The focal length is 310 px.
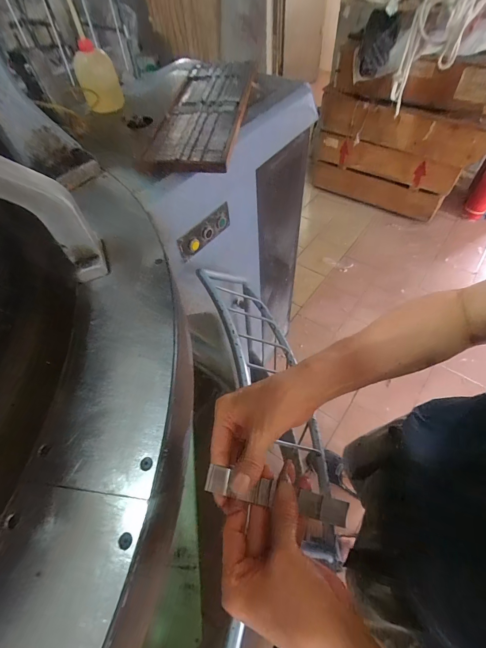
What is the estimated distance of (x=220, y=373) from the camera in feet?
4.546

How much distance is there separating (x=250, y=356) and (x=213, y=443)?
33.49 inches

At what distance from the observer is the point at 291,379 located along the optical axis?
0.306 m

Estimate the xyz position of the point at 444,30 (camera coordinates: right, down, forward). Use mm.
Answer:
(952, -1385, 1443)

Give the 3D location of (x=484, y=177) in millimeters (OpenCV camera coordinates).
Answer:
(1676, -1018, 2127)

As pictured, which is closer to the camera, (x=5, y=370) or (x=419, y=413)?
(x=5, y=370)

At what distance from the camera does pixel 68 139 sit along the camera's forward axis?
53.8cm

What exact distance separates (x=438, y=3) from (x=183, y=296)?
1.922 meters

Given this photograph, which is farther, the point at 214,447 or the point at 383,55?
the point at 383,55

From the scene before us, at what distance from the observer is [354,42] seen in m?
1.664

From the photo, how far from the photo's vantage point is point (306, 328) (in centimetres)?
178.2

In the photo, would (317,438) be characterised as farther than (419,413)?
Yes

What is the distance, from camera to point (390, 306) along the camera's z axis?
6.067 feet

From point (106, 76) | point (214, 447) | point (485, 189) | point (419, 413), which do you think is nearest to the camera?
point (214, 447)

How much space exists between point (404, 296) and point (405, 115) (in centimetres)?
106.7

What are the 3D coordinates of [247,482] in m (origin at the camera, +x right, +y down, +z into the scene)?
(0.004, 0.139, 0.267)

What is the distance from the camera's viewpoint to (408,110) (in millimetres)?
1785

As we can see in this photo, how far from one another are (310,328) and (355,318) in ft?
0.920

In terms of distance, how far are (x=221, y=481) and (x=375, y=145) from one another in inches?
92.48

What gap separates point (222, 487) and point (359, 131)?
2303 mm

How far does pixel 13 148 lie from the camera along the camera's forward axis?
48.7cm

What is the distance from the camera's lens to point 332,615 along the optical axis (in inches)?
8.58

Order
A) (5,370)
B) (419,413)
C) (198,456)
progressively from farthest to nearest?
1. (198,456)
2. (419,413)
3. (5,370)
